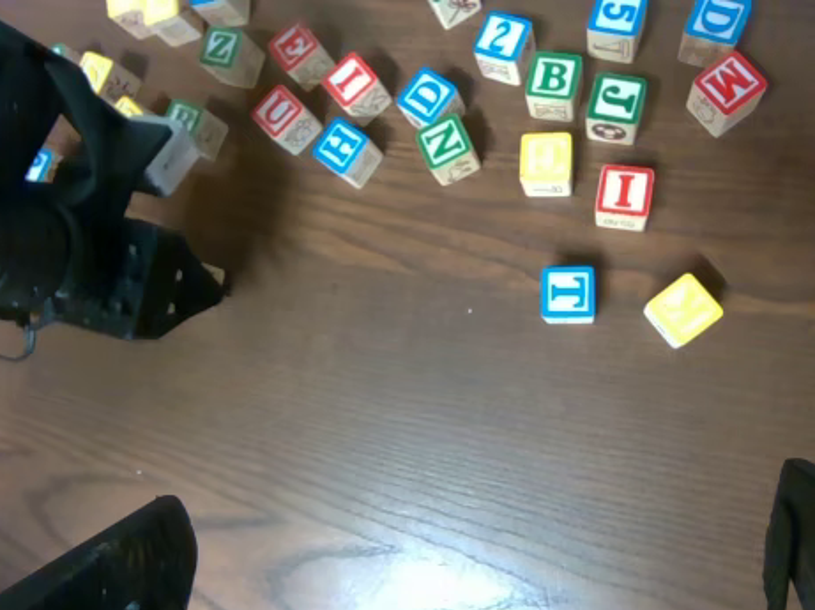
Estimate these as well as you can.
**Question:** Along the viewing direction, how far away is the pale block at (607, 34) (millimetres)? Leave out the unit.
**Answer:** 346

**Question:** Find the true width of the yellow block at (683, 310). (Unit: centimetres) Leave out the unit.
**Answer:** 3.4

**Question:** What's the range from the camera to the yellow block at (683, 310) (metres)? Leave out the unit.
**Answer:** 0.318

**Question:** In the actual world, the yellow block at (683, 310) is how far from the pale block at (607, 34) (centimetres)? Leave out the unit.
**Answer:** 17.4

